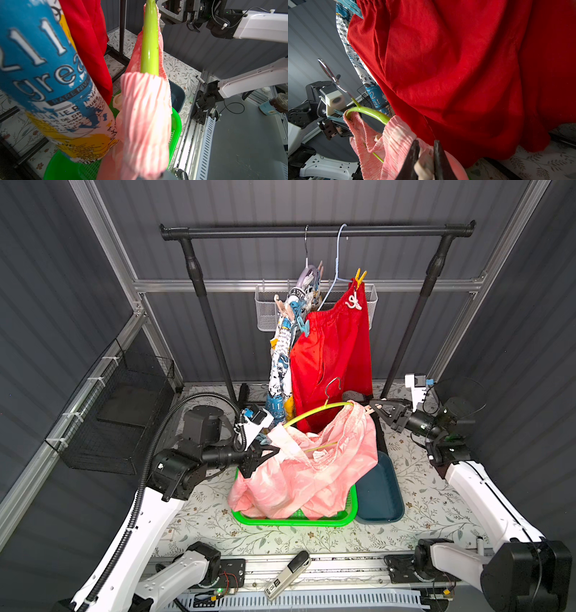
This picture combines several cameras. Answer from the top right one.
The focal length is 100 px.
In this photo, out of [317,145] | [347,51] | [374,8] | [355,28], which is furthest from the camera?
[317,145]

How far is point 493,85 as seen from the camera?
0.200m

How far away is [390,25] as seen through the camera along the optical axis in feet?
0.639

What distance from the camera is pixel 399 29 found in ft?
0.624

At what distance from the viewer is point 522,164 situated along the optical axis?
0.969ft

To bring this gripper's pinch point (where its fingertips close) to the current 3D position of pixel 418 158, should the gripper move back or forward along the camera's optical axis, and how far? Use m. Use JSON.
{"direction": "back", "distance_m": 0.028}

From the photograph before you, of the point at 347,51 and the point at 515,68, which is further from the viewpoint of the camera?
the point at 347,51

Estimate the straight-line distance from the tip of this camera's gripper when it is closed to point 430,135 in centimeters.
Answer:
20.5

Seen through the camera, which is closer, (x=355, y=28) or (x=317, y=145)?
(x=355, y=28)

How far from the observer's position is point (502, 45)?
0.180 meters

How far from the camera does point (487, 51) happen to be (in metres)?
0.169

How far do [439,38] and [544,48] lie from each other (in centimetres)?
19.7

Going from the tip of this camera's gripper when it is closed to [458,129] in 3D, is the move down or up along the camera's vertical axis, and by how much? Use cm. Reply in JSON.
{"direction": "down", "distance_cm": 5.0}

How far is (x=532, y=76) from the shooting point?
0.707 feet

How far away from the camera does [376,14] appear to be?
180 mm

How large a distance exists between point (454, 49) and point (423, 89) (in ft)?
0.310

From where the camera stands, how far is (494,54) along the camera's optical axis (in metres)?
0.184

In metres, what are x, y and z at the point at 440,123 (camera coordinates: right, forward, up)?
(0.034, 0.276, -0.090)

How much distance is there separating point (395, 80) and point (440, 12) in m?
0.145

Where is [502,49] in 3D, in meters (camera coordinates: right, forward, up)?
(0.135, 0.181, 0.064)

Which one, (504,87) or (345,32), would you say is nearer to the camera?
(504,87)

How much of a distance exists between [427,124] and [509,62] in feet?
0.759

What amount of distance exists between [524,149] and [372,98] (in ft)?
1.573

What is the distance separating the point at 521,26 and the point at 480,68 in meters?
0.092

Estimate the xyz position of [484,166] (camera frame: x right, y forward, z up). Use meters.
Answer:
(0.193, 0.341, -0.247)

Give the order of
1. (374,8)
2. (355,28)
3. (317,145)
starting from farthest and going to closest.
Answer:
(317,145) > (355,28) > (374,8)

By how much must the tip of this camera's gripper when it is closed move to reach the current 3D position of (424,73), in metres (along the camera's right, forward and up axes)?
(-0.007, 0.107, 0.079)
